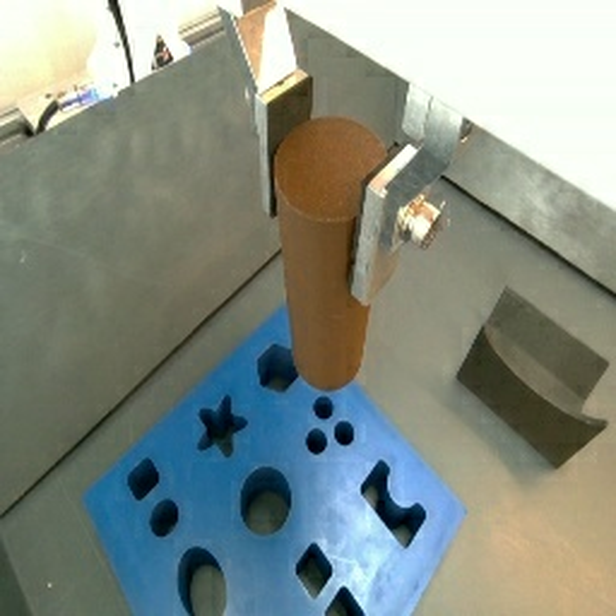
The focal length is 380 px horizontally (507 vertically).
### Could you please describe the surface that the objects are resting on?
The objects are resting on a plain, smooth grey surface.

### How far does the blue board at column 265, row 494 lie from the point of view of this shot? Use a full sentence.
In camera coordinates, the blue board at column 265, row 494 has a depth of 36.1 centimeters.

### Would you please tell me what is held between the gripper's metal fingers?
A brown cylinder is held between the gripper's metal fingers.

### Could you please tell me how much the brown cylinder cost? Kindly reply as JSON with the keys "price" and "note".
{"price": null, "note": "The price of the brown cylinder can't be told from the photo."}

